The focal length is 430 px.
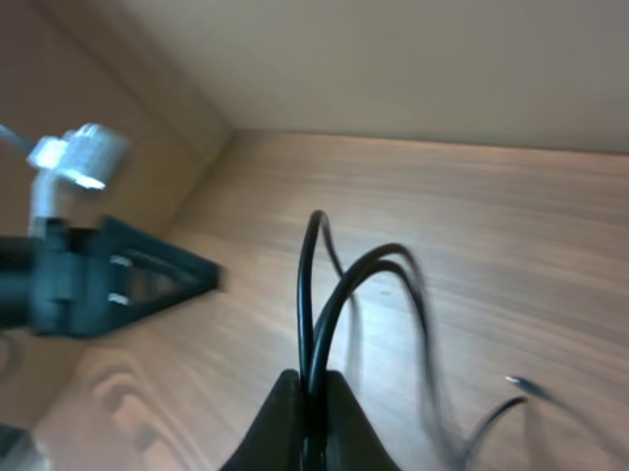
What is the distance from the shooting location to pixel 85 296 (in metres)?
0.225

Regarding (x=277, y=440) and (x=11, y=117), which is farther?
(x=11, y=117)

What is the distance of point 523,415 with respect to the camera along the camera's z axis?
16.98 inches

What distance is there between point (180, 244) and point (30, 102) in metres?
0.375

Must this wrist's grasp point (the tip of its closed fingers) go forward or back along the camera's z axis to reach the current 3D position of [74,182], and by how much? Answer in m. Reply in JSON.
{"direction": "forward", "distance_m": 0.162}

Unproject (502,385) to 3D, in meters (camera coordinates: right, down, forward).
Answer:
(0.202, 0.161, 0.455)

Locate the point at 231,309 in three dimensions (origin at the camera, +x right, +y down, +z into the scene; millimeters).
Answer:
(-144, 128, 736)

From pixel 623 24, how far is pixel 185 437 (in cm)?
74.6

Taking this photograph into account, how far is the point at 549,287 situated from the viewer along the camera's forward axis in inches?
18.95

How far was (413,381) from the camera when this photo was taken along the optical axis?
50.8 centimetres

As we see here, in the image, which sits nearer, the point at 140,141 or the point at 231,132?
the point at 140,141

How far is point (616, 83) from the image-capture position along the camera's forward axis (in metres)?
0.449

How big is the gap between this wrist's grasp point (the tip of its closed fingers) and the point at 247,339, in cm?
60.9

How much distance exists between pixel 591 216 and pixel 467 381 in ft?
0.797

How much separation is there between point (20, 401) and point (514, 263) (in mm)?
937

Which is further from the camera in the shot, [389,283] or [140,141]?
[140,141]

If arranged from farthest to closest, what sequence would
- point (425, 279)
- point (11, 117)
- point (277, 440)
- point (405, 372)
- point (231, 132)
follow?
point (231, 132)
point (11, 117)
point (425, 279)
point (405, 372)
point (277, 440)

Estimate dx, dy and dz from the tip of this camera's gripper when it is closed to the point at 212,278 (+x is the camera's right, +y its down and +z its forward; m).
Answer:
(-0.062, -0.008, 0.167)

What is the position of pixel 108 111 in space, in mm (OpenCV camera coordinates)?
(-406, -244, 831)

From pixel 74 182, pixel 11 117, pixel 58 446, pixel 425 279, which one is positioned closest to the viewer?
pixel 74 182

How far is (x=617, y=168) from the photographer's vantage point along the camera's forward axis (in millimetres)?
510

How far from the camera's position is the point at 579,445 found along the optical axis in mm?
395

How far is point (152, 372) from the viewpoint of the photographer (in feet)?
2.489

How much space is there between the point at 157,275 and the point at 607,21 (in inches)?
18.04

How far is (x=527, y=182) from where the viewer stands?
1.847 feet

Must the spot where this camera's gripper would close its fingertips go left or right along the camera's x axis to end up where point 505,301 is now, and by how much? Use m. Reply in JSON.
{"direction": "right", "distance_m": 0.225}

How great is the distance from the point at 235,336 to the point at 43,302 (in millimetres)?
493
